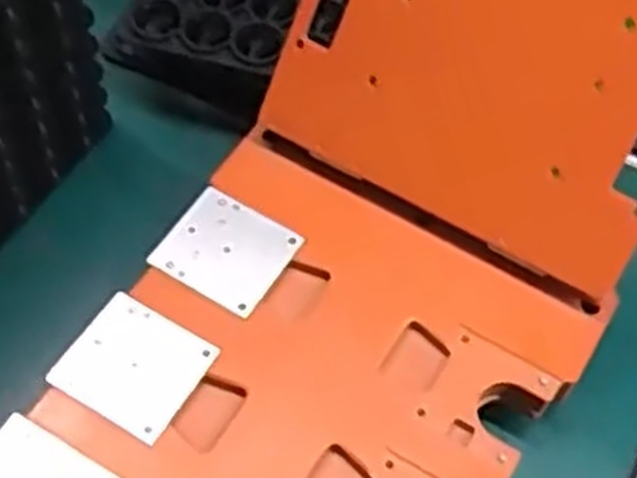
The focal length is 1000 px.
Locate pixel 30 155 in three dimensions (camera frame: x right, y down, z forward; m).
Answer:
(-0.123, -0.036, 0.430)

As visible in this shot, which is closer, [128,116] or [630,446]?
[630,446]

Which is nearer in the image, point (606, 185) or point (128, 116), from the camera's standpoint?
point (606, 185)

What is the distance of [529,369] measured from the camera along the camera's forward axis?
1.248ft

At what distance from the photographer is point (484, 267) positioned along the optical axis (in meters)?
0.40

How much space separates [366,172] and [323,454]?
117 millimetres

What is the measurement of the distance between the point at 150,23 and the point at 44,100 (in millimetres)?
65

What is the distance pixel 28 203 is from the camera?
0.45m

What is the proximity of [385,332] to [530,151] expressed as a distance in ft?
0.29

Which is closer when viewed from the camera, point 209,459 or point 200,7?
point 209,459

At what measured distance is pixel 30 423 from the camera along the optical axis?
0.36m

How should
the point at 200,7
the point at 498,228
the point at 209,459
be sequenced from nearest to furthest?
1. the point at 209,459
2. the point at 498,228
3. the point at 200,7

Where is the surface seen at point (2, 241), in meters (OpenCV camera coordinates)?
(-0.138, 0.001, 0.442)

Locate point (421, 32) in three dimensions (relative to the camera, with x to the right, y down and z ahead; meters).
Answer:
(0.040, -0.080, 0.389)

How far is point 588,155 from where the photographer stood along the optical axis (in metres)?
0.38

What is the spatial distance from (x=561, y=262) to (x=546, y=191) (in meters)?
0.03

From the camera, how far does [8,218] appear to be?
0.44m

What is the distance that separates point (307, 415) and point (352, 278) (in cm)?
6.2

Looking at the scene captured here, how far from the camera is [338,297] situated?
0.40 metres

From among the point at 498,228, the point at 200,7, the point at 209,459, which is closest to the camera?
the point at 209,459

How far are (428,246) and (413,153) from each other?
0.126ft

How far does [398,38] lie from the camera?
39.1 centimetres

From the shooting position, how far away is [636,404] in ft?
1.33
